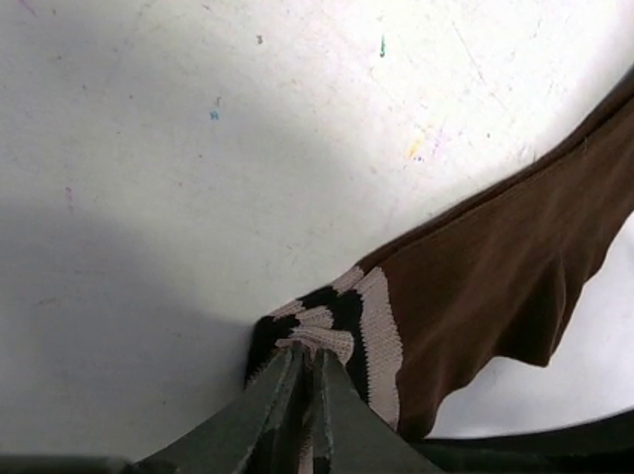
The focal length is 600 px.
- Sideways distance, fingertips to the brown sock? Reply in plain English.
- 2.3 inches right, more or less.
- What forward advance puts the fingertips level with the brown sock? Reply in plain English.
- It's 2.1 inches.
